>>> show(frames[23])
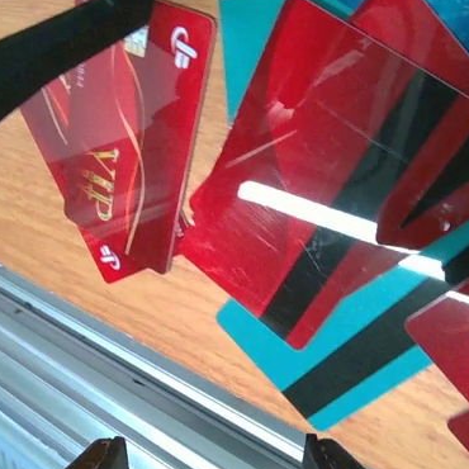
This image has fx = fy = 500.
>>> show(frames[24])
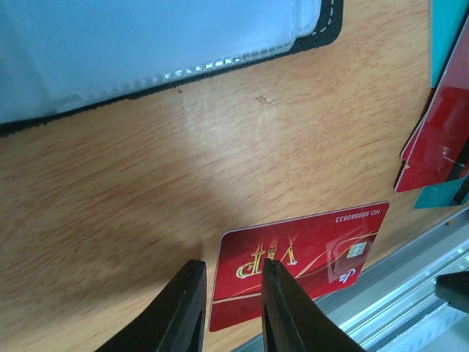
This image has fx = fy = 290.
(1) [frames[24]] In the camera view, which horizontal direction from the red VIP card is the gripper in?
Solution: Left.
